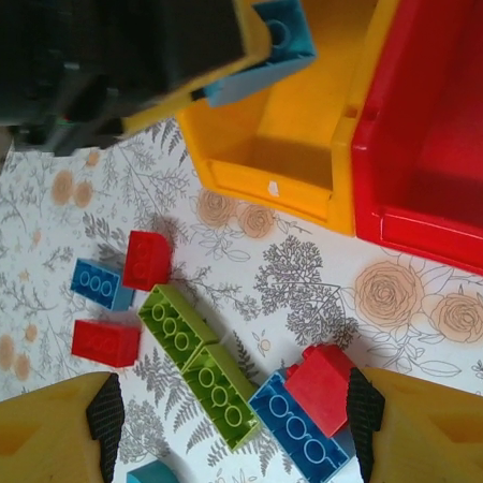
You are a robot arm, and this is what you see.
is the claw on the left of the long green lego seen at (x=200, y=364)?
no
which direction does the long green lego seen at (x=200, y=364) need to be dragged to reach the red lego seen at (x=323, y=384), right or left?
right
